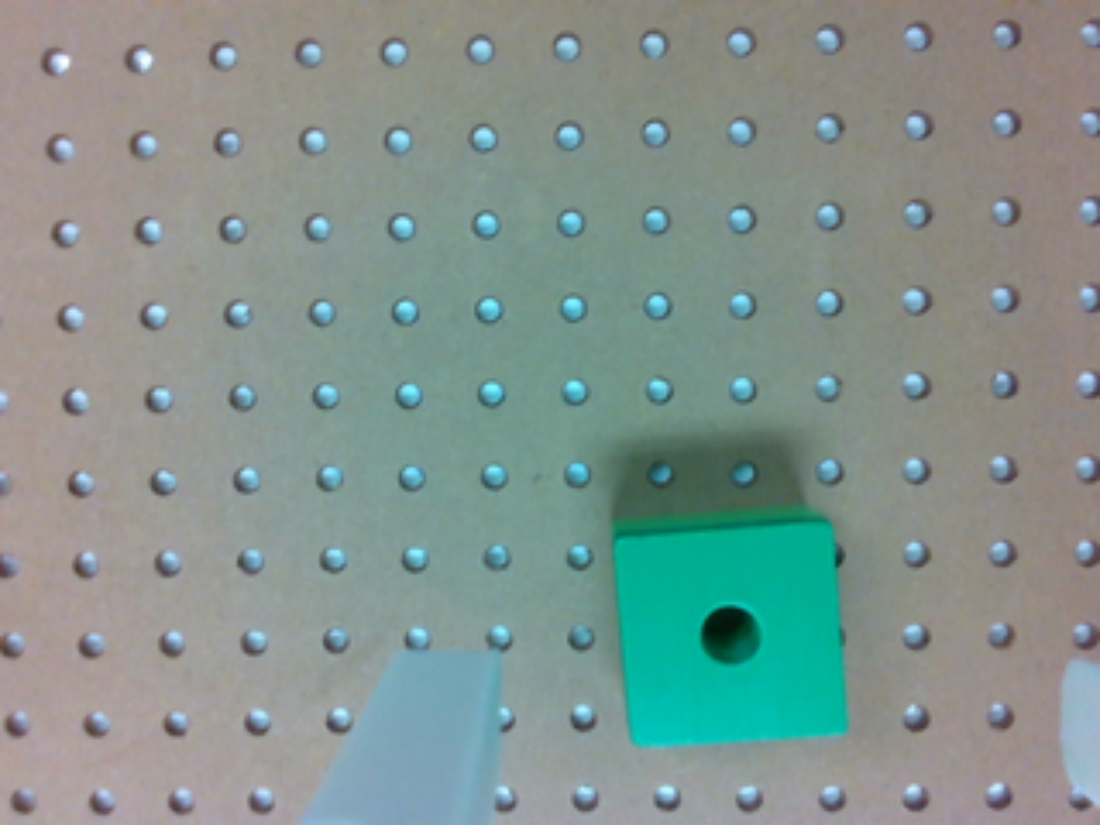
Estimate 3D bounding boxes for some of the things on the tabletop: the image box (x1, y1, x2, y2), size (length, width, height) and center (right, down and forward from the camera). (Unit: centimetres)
green square block: [615, 509, 849, 746], [6.2, 5.9, 3.2], [5.0, 5.9, 30.6] cm

